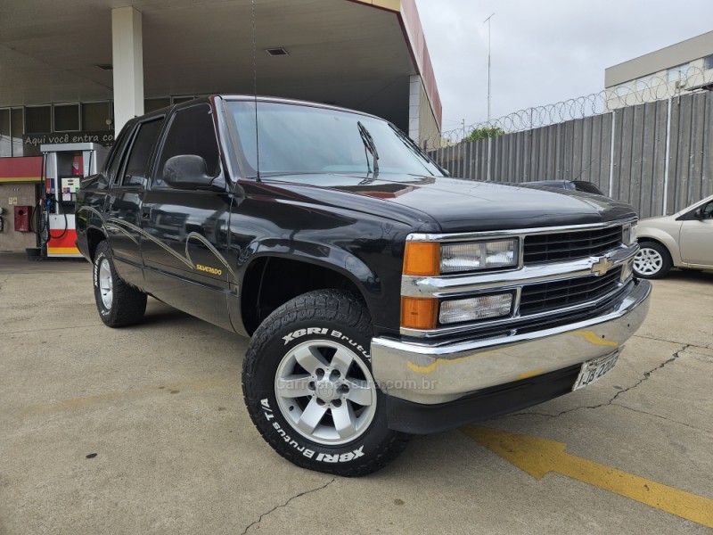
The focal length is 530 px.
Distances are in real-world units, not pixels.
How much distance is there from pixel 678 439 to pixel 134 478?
277cm

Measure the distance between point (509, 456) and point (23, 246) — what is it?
12.2 m

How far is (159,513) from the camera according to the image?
6.97 feet

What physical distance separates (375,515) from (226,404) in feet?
4.59

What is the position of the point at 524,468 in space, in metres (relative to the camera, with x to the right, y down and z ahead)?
(0.80, 0.95, 2.51)

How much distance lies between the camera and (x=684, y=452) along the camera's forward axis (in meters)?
2.69

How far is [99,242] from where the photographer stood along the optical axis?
510 centimetres

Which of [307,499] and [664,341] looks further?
[664,341]

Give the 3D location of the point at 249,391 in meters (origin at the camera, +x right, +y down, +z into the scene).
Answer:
(-0.50, 0.58, 2.46)

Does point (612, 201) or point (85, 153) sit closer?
point (612, 201)

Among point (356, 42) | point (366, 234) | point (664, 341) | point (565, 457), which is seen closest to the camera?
point (366, 234)

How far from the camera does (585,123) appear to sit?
33.2ft

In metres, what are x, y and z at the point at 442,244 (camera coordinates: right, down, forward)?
(0.32, -0.08, 1.95)

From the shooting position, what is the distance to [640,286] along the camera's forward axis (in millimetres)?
2990

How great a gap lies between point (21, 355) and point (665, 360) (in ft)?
16.6

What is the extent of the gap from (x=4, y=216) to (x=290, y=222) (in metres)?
12.1

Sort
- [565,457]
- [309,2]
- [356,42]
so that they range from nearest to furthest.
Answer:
[565,457] → [309,2] → [356,42]

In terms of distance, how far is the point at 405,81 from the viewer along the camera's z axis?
47.0 feet

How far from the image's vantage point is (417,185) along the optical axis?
2.74 metres

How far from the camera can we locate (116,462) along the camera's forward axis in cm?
251

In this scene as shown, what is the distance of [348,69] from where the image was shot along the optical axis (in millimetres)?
13352

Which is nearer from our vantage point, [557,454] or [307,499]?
[307,499]

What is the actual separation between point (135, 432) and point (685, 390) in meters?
3.44
